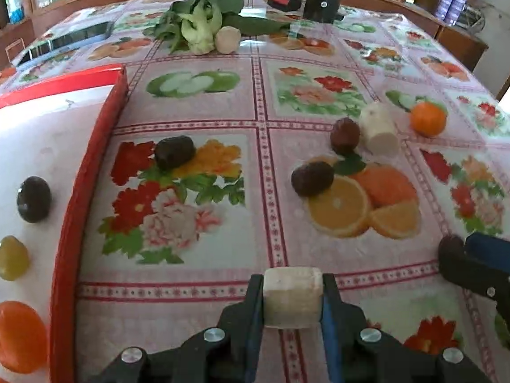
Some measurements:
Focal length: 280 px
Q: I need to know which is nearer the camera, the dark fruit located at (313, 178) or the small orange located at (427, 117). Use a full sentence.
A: From the camera's viewpoint, the closer of the dark fruit located at (313, 178) and the small orange located at (427, 117) is the dark fruit.
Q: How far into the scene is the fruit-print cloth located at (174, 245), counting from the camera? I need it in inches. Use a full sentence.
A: Along the camera's viewing axis, the fruit-print cloth located at (174, 245) is 5.2 in out.
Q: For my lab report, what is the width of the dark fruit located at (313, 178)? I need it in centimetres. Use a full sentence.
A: A gripper closing on the dark fruit located at (313, 178) needs an opening of about 1.8 cm.
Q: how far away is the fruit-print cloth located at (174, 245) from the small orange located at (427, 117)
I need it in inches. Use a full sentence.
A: The distance separating the small orange located at (427, 117) and the fruit-print cloth located at (174, 245) is roughly 8.8 in.
